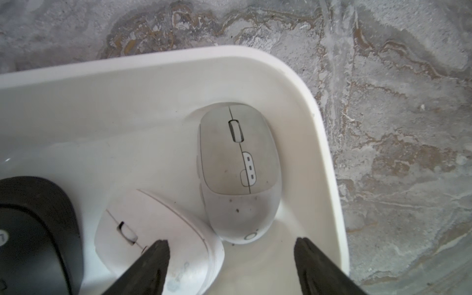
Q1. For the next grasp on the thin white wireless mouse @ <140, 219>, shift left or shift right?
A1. Left

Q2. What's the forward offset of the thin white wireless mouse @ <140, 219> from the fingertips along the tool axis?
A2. 23 mm

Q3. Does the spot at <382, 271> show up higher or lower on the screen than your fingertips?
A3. Lower

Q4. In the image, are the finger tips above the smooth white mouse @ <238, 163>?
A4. No

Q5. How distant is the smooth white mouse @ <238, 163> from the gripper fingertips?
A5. 47 mm

